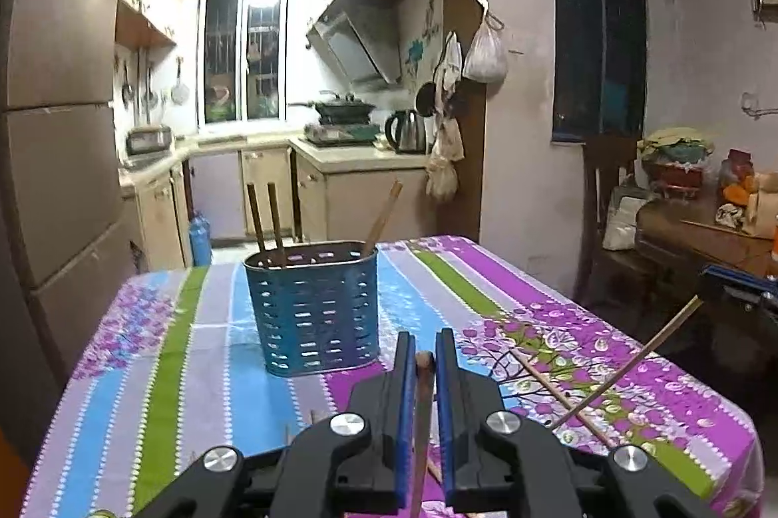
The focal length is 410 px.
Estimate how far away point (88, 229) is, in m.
0.76
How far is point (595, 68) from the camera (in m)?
1.79
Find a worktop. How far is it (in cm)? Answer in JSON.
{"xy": [172, 380], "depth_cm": 41.7}
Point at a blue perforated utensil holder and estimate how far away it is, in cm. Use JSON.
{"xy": [315, 313], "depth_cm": 44.0}
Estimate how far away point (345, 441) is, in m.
0.07
